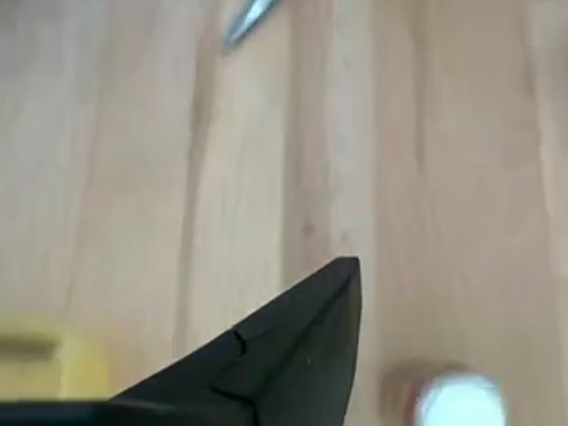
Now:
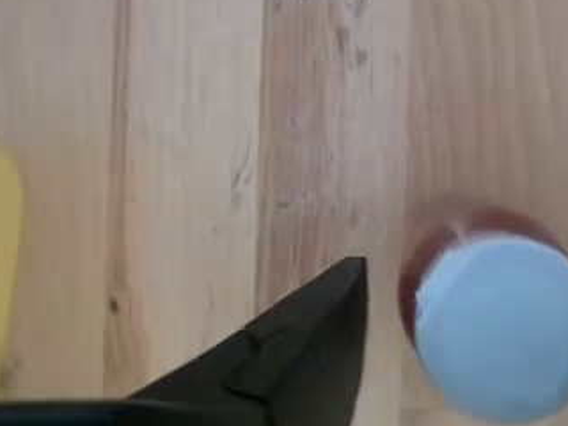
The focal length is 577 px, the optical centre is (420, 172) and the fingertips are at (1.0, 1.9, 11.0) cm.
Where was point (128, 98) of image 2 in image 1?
[188, 311]
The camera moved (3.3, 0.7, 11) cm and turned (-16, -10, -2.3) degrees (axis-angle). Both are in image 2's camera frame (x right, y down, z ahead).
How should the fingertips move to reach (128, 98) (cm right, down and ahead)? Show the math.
Match in image 1: (188, 311)
Lens distortion: small
With the camera's turn undone = (188, 311) rotated by (16, 10, 2.3) degrees = (301, 137)
Parallax in x = 301 - 128 = 173 px
Pixels from centre = 301 - 420 = -119 px
Depth = (focal length * move right - pixels from centre * move ahead) / parallax = (577 * 3.3 - (-119) * 11) / 173 = (1904.1 - (-1309)) / 173 = 3213.1 / 173 = 18.6 cm
Right of the camera = (x - centre x) * depth / focal length = (128 - 420) * 18.6 / 577 = -9.4 cm
Down from the camera = (y - centre y) * depth / focal length = (98 - 172) * 18.6 / 577 = -2.4 cm
Offset = (right, down, depth) - fingertips = (-9.4, -2.4, 18.6) - (1.0, 1.9, 11.0) = (-10.4, -4.3, 7.6) cm
Is that point where the fingertips would close? no
